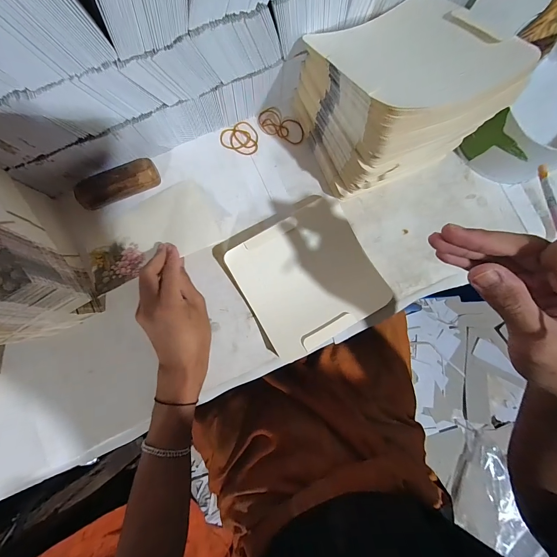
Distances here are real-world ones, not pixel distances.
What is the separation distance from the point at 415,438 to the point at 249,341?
315 mm

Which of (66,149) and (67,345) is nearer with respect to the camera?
(66,149)

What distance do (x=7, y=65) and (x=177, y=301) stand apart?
0.773 ft

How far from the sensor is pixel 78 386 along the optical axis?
373mm

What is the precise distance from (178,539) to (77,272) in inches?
13.19

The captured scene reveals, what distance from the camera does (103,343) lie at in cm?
38.4

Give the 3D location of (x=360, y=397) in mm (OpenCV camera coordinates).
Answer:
(128, 185, 467)

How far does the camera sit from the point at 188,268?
385 millimetres

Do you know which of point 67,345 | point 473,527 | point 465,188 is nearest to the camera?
point 67,345

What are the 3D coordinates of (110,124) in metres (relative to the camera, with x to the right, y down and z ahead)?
(-0.186, -0.171, 0.315)

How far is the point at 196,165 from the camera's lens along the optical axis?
401mm

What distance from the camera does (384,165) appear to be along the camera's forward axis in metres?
0.318

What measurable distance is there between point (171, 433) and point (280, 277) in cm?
21.9

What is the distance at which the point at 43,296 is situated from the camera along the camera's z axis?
236 mm

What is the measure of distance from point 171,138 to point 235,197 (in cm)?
11.4

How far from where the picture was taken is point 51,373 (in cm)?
36.9

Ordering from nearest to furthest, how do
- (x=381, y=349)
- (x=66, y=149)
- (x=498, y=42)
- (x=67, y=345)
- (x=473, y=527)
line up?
(x=498, y=42) < (x=66, y=149) < (x=67, y=345) < (x=381, y=349) < (x=473, y=527)

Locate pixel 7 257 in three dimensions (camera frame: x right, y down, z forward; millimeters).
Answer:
(-201, -16, 214)

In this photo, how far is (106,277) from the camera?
352mm

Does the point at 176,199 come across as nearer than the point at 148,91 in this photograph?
No

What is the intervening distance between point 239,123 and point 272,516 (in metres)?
0.527

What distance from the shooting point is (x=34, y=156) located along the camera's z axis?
306 mm

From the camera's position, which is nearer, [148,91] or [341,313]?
[148,91]
